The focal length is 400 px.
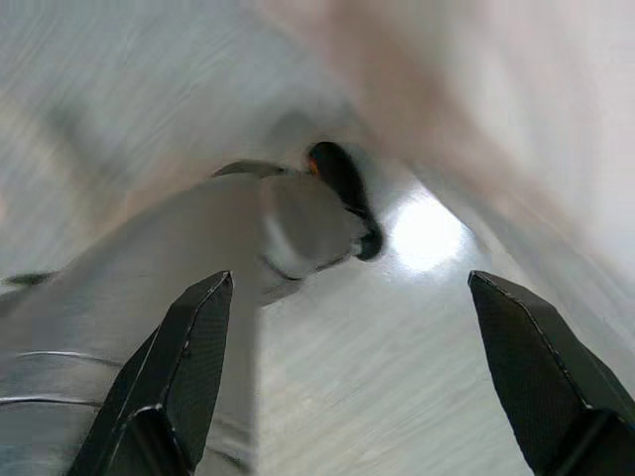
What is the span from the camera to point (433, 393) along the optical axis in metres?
0.649

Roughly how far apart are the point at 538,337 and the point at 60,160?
775 millimetres

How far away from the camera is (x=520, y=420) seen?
0.086 meters

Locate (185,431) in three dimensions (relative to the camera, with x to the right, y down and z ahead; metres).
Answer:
(-0.025, 0.038, 0.076)

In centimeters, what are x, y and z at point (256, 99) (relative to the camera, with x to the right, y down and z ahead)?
(-8.7, -19.4, 58.4)

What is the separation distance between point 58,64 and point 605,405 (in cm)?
78.7

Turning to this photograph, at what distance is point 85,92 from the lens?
636mm

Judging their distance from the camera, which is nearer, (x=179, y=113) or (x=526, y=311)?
(x=526, y=311)

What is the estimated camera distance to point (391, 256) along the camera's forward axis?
603 millimetres

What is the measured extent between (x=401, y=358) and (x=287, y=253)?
44.4cm

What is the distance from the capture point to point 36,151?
2.236ft

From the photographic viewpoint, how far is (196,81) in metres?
0.595

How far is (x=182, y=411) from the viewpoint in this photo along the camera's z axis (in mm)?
75

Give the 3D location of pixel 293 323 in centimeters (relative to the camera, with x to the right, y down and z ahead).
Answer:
(-3.7, 14.7, 65.2)

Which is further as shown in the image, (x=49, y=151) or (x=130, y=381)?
(x=49, y=151)

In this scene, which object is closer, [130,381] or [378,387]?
[130,381]

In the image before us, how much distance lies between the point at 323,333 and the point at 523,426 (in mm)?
581

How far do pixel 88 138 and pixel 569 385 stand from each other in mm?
737

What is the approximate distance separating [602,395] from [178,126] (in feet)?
2.091

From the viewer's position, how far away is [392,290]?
0.618 meters

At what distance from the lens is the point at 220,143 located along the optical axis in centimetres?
61.0
